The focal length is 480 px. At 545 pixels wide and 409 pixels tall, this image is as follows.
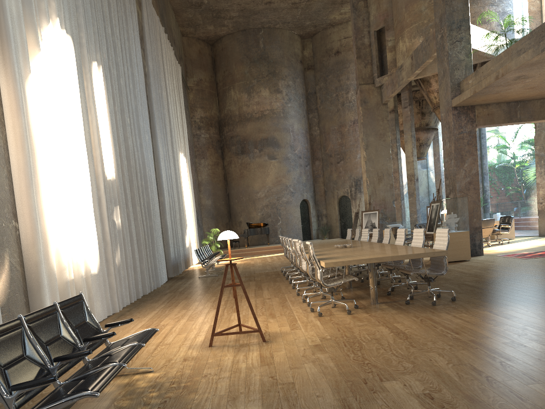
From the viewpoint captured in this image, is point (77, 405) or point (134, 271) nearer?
point (77, 405)

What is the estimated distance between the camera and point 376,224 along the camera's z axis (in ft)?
57.6

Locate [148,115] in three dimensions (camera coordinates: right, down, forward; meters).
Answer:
(-3.55, -2.50, 14.05)

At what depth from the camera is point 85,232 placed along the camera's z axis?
23.3 ft

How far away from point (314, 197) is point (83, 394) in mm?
24970

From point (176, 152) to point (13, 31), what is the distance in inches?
470

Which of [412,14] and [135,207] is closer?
[135,207]

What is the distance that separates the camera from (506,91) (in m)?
11.5

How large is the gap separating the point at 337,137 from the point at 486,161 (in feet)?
33.0

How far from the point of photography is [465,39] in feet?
41.5

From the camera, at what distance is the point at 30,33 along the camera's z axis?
612 cm

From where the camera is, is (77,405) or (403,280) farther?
(403,280)

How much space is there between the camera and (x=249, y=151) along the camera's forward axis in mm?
25979

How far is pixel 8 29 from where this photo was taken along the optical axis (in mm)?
5549

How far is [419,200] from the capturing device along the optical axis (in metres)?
18.7

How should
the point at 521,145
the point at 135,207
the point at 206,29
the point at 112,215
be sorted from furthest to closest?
the point at 521,145 > the point at 206,29 > the point at 135,207 > the point at 112,215

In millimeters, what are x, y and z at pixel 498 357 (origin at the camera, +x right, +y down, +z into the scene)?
(1911, 1285, 3898)

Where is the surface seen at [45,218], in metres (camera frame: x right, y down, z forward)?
(-2.71, 0.17, 5.69)

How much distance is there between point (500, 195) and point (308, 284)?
102 ft

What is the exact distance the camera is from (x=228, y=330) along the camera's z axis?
5992mm

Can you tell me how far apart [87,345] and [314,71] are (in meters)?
26.0

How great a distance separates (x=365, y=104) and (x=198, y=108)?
33.5ft

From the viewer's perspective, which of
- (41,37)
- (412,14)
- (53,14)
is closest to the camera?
(41,37)
